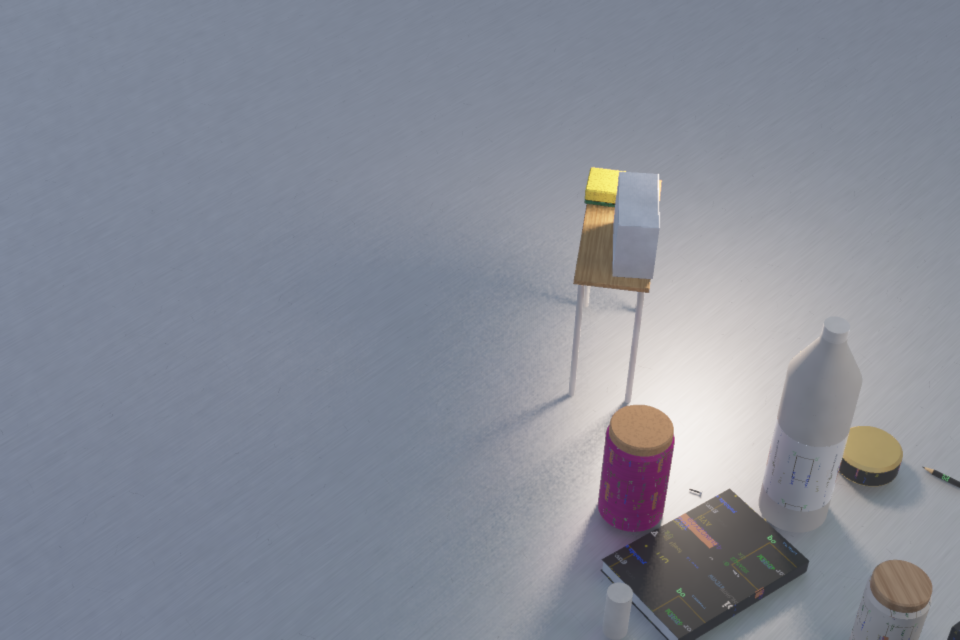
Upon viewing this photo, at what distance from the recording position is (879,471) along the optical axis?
75.32 inches

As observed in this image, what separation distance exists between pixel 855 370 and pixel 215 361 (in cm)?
88.6

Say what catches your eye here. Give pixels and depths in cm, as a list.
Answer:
- can (871, 456): 192.9 cm
- cylinder (617, 611): 170.5 cm

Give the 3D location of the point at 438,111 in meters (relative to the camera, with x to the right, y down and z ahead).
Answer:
(-0.072, -0.364, 2.584)

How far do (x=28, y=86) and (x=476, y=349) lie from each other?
1.04 meters

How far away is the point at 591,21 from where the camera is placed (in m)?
2.83

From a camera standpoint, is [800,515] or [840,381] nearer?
[840,381]

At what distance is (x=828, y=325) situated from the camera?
170.1cm

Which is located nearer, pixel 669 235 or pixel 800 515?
pixel 800 515

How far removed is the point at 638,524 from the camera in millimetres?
1850

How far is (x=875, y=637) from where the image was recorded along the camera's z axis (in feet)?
5.44

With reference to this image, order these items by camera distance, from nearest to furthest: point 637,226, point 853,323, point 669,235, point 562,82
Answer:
point 637,226
point 853,323
point 669,235
point 562,82

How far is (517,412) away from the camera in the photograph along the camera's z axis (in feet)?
6.64

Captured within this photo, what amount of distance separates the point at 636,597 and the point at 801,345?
0.55 metres

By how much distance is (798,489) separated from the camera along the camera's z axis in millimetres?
1823

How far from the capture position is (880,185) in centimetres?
245.0

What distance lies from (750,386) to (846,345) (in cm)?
36.9

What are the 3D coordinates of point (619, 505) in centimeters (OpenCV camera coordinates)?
(17.3, 23.0, 183.5)
